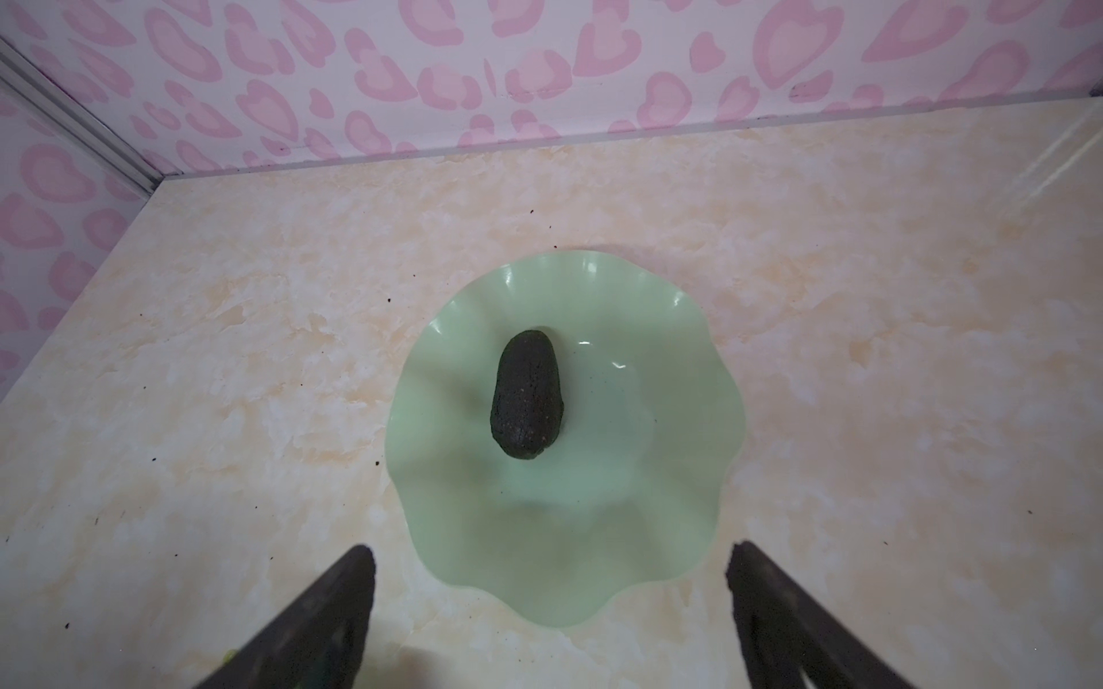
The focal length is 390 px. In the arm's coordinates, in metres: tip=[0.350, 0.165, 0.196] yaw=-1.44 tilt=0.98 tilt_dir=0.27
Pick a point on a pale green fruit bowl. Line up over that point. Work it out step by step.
Pale green fruit bowl: pixel (579, 522)
Spot straight below the gripper: (594, 567)
Gap right in the image ≈ -0.013 m
Gap up in the image ≈ 0.026 m
Image right, in the arm's axes = (cos(yaw), sin(yaw)) = (cos(-1.44), sin(-1.44)) = (0.130, -0.991)
Image up, in the arm's axes = (-sin(yaw), cos(yaw)) = (0.991, 0.130)
Move = gap right × image right + gap up × image up = -0.013 × (0.130, -0.991) + 0.026 × (0.991, 0.130) = (0.024, 0.016) m
Goal = tip + move = (0.350, 0.165) + (0.024, 0.016) = (0.374, 0.181) m
Length of the move = √(0.024² + 0.016²) = 0.029 m
Already lined up (within 0.02 m)? 0.029 ≥ 0.02, so no
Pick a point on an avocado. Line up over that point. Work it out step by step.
Avocado: pixel (526, 410)
Spot straight below the gripper: (594, 567)
Gap right in the image ≈ -0.040 m
Gap up in the image ≈ 0.088 m
Image right, in the arm's axes = (cos(yaw), sin(yaw)) = (cos(-1.44), sin(-1.44)) = (0.130, -0.991)
Image up, in the arm's axes = (-sin(yaw), cos(yaw)) = (0.991, 0.130)
Move = gap right × image right + gap up × image up = -0.040 × (0.130, -0.991) + 0.088 × (0.991, 0.130) = (0.082, 0.051) m
Goal = tip + move = (0.350, 0.165) + (0.082, 0.051) = (0.432, 0.216) m
Length of the move = √(0.082² + 0.051²) = 0.097 m
Already lined up (within 0.02 m)? 0.097 ≥ 0.02, so no
